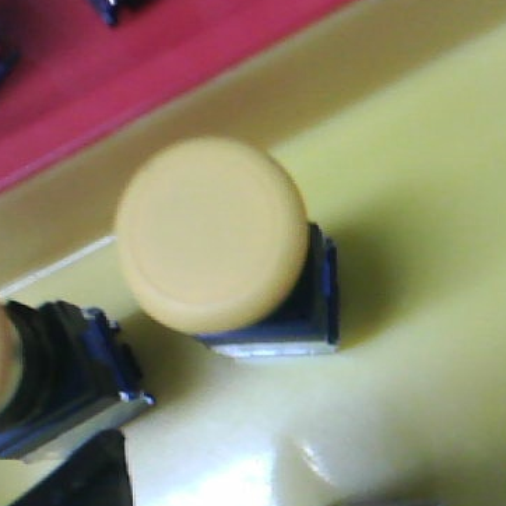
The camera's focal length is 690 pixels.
(1) If something struck the red tray at column 87, row 76 on its right as seen in the photo, would the red tray at column 87, row 76 move toward the edge or the middle of the frame?
Solution: the edge
(2) If the image centre were the origin and the x-axis pointed left, would the red tray at column 87, row 76's x value be negative or positive?
Solution: positive
